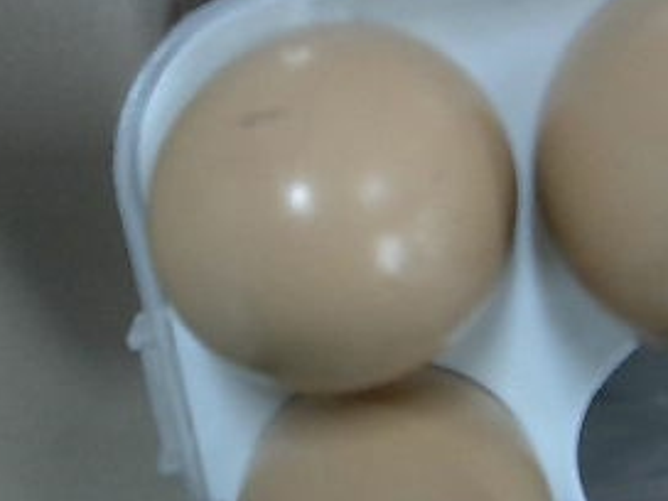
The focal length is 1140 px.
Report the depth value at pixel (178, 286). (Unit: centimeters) approx. 12.0cm
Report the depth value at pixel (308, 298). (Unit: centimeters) approx. 11.7cm
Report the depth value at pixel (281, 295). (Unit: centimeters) approx. 11.7cm
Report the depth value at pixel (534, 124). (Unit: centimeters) approx. 13.8cm
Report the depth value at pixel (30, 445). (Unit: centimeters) approx. 18.8cm
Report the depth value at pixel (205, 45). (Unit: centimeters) approx. 13.4cm
